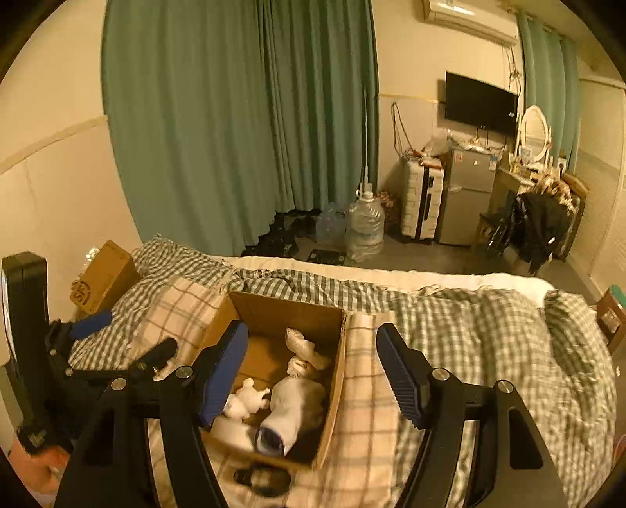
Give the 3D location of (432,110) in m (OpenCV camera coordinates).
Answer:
(0.998, -1.271, 1.529)

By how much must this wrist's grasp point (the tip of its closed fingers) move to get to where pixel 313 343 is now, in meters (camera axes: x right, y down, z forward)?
(0.001, 0.099, 0.261)

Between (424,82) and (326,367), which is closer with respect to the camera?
(326,367)

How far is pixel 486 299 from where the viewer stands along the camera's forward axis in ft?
1.229

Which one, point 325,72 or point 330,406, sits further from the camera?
point 325,72

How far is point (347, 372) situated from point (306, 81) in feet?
7.126

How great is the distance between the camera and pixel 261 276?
0.570 meters

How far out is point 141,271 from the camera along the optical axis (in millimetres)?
570

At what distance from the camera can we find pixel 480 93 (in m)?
1.250

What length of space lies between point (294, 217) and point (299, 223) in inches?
5.50

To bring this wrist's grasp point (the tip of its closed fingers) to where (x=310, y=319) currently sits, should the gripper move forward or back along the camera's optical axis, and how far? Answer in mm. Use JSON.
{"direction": "forward", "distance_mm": 227}

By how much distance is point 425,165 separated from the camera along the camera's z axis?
1.479 meters

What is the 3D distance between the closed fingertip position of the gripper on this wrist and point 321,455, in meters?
0.192

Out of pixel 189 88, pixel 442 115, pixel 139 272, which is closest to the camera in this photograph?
pixel 139 272

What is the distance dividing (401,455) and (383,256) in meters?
1.569

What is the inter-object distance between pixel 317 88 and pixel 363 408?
216.1cm

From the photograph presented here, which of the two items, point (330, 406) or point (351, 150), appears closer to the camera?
point (330, 406)

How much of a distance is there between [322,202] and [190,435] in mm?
2325

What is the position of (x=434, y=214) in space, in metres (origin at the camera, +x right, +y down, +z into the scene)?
(0.921, -0.363, 1.636)

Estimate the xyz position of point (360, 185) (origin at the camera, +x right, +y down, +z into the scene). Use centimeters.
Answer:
(43.2, -70.2, 208.6)

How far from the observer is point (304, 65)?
156.8 centimetres

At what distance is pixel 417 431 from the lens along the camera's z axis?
10.35 inches

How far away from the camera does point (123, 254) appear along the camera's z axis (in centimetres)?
48.8

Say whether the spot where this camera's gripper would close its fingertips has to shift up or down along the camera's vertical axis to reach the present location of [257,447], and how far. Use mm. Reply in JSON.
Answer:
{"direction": "down", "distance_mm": 179}

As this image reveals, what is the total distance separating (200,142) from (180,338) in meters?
1.066

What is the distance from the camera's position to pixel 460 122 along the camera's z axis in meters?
1.501

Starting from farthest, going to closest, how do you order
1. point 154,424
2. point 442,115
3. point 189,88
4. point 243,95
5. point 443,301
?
point 442,115, point 243,95, point 189,88, point 443,301, point 154,424
